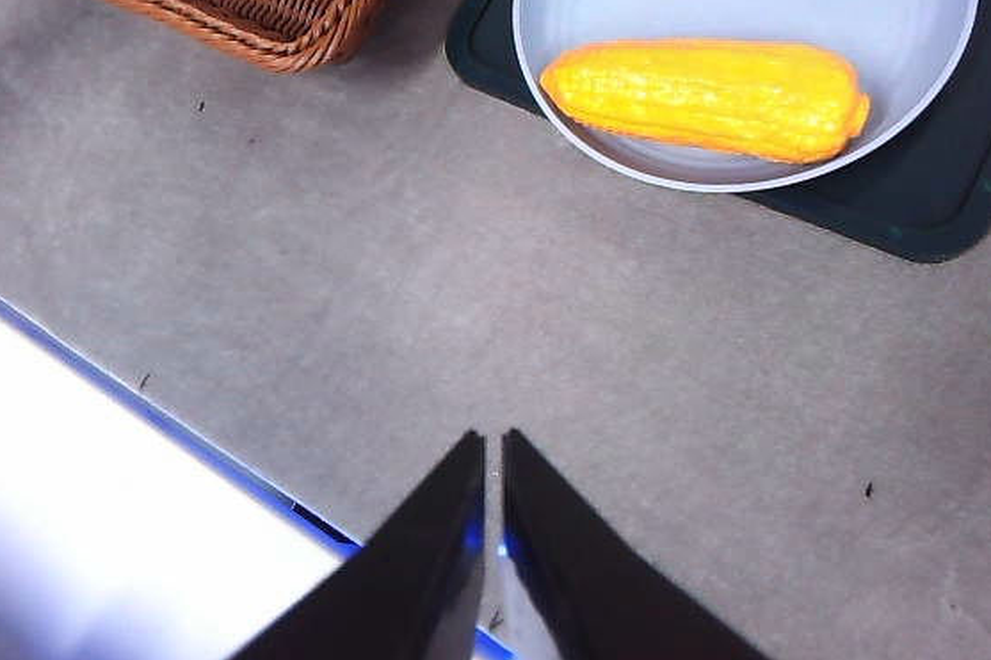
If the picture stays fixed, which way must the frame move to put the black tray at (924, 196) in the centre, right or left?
Right
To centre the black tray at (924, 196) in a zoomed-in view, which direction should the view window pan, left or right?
Right
